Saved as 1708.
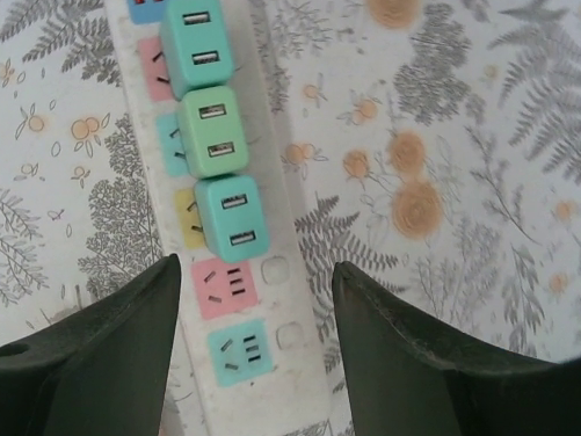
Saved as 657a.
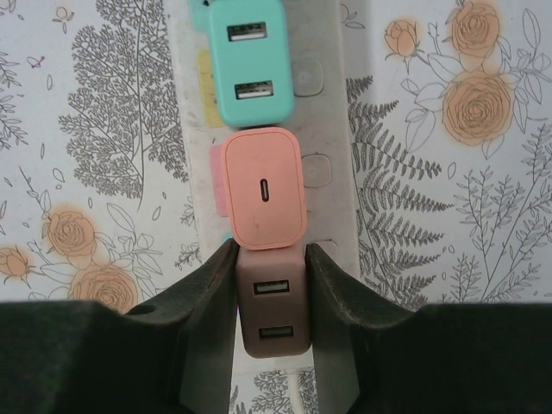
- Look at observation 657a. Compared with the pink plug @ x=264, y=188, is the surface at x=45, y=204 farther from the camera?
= Yes
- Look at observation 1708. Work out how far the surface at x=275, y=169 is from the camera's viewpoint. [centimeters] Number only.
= 26.7
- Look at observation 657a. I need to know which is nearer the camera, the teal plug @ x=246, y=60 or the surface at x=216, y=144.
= teal plug @ x=246, y=60
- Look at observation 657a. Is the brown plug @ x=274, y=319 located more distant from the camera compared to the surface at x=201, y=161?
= No
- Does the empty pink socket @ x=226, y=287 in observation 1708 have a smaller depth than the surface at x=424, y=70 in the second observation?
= No
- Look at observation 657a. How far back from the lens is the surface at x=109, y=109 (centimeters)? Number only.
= 18.2
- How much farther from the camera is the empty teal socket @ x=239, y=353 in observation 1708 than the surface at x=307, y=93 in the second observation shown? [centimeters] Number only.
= 11.4
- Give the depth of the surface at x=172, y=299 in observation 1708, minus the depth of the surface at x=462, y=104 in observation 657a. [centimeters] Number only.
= -5.2
